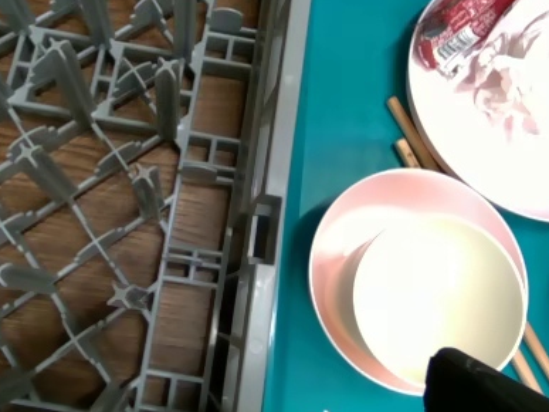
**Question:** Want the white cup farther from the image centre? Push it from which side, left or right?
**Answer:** left

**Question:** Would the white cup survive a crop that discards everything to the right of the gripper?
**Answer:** no

